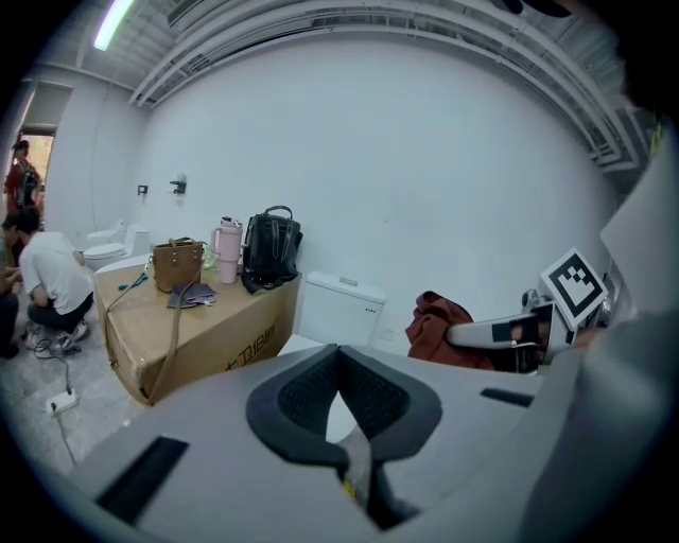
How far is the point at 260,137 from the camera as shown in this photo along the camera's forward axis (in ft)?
2.695

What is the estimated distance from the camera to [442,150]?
2.203 feet

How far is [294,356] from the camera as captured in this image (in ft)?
0.294

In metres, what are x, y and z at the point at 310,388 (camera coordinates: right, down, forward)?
(-0.016, 0.065, 0.075)

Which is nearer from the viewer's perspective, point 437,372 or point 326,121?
point 437,372

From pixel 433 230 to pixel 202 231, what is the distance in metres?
1.598

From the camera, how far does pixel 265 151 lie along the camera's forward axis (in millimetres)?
834

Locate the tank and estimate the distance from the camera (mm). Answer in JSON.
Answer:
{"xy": [343, 309], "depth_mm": 683}

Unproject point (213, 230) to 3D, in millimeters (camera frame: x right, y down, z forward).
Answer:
(-466, -146, 496)

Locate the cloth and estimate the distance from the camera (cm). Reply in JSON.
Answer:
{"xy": [437, 327], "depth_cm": 17.1}

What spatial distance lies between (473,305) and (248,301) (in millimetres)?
1133

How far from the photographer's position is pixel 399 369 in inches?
2.86

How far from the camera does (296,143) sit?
79.8 centimetres

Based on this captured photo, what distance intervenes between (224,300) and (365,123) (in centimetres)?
110.8

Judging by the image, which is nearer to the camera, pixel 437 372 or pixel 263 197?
pixel 437 372

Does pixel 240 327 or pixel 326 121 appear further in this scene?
pixel 326 121

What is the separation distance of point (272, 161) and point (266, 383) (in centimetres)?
113.1

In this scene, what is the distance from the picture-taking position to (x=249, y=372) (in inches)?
2.63

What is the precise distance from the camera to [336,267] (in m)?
0.877
